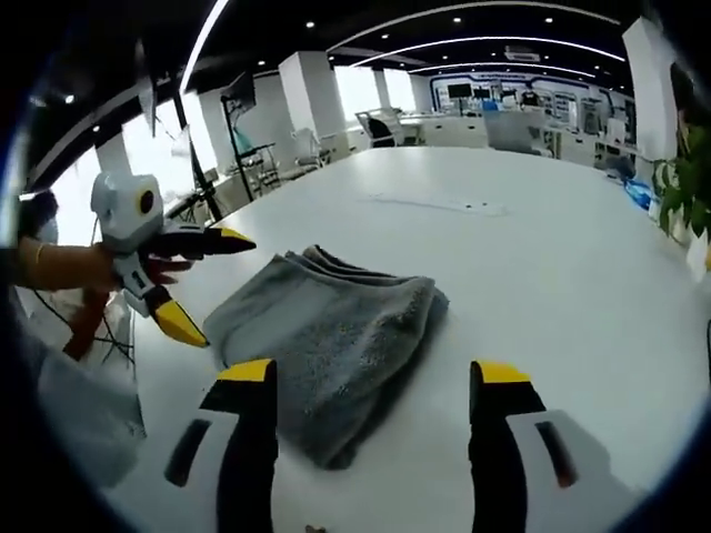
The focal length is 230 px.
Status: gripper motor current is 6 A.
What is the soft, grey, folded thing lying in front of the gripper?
A towel or cloth.
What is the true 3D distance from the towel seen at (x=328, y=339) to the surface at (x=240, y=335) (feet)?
0.3 feet
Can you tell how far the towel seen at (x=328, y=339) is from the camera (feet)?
0.5 feet
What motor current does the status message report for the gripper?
The gripper motor current is reported as 6 A.
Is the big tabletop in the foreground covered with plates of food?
No, it isn't.
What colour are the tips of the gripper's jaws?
Yellow.
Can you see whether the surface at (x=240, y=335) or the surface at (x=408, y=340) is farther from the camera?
the surface at (x=240, y=335)
